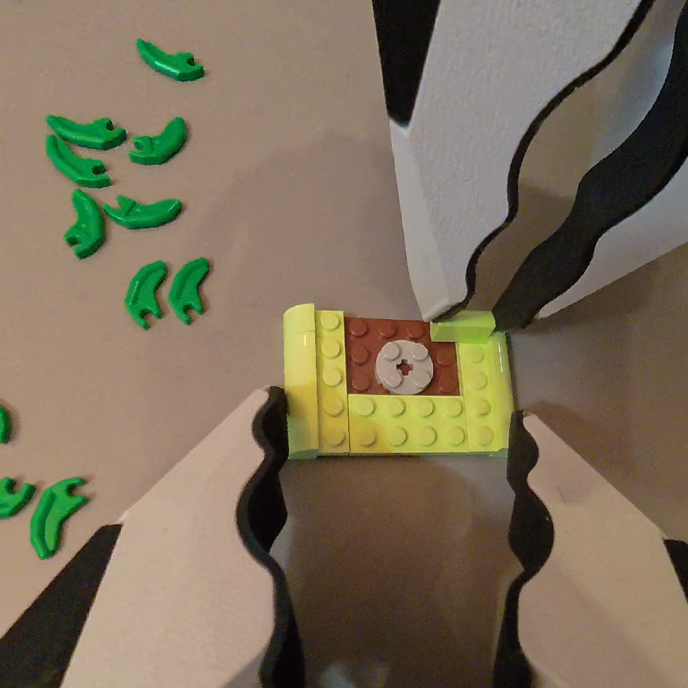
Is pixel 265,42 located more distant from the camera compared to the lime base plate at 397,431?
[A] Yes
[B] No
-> A
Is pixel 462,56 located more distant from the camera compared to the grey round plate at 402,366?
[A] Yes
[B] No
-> B
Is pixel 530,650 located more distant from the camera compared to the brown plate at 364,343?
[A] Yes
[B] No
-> B
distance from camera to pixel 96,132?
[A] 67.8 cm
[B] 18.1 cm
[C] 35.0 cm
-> B
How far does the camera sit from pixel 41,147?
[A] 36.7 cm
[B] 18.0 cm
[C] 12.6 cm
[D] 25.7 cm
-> B
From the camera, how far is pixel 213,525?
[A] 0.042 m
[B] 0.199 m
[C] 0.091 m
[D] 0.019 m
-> C
